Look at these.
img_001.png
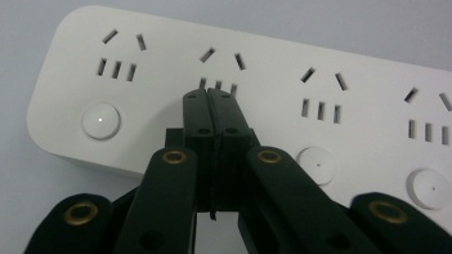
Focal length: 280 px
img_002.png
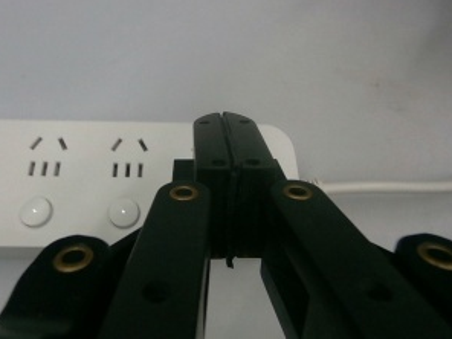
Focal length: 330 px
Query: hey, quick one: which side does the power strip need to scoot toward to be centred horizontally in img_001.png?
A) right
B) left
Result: B
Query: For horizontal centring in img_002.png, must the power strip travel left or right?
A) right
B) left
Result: A
